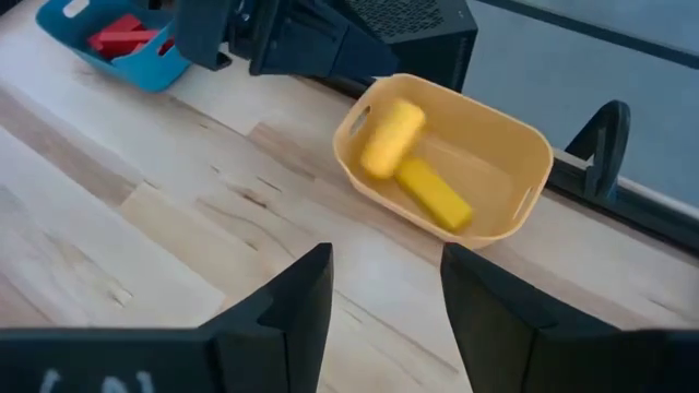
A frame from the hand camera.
Give the depth of the blue bin at (143, 67) relative to the camera. A rough figure will do. Answer: Its depth is about 37 centimetres.
Work out whether the black clamp at (604, 142) or pixel (471, 26) is the more distant one. Answer: That's pixel (471, 26).
Is the distance from the camera to pixel (153, 180) greater than the distance to pixel (543, 31)? Answer: no
distance camera the yellow bin at (524, 164)
A rough figure will do. Answer: The yellow bin at (524, 164) sits about 28 centimetres away.
Tell me how far into the scene pixel (82, 133) sits, measured from the camera. A rough figure will do. Answer: Close to 38 centimetres.
